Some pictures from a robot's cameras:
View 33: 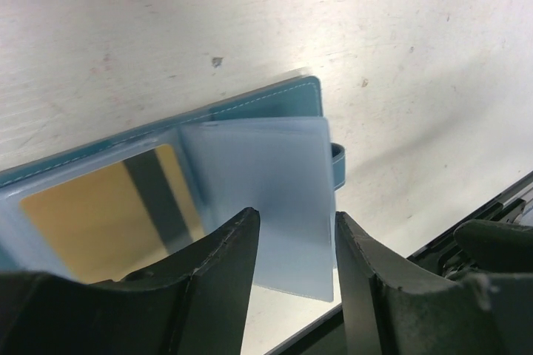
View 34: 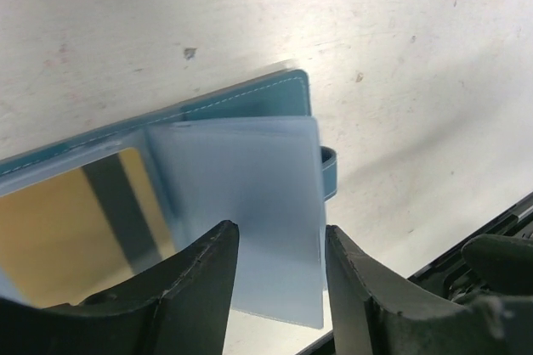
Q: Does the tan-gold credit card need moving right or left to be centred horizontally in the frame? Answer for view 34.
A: Right
